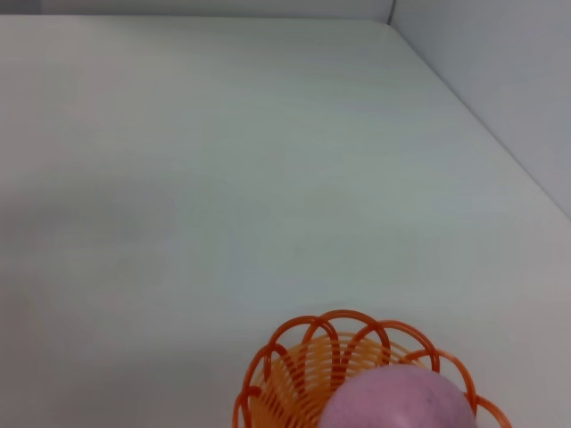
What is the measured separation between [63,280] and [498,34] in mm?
410

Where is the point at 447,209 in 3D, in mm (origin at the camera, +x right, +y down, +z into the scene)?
(121, -4, 419)

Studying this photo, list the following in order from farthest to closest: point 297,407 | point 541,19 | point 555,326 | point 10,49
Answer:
point 10,49 → point 541,19 → point 555,326 → point 297,407

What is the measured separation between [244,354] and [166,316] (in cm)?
5.1

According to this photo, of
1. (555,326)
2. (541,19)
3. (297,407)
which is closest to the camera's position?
(297,407)

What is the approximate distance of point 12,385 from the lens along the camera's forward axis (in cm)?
27.1

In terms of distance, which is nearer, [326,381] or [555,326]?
[326,381]

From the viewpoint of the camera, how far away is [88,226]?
356 millimetres

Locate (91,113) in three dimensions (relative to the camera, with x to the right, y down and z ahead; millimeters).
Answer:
(-164, -84, 448)

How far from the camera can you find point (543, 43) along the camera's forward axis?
43.7 centimetres

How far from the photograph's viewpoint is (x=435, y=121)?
513mm

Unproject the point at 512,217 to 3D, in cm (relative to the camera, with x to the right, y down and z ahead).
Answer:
(17.2, 0.1, 42.3)

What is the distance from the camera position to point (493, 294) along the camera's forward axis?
36.0 centimetres

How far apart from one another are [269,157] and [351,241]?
0.349ft

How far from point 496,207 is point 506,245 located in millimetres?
43

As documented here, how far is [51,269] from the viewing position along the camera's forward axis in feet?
1.070

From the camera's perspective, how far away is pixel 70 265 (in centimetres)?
33.0

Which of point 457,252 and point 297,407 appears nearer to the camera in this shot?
point 297,407

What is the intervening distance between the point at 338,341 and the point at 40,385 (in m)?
0.151

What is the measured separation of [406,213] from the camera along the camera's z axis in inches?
16.08

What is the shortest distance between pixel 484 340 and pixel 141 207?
0.787ft

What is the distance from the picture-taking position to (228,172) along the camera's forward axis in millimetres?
416

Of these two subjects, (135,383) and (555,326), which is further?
(555,326)
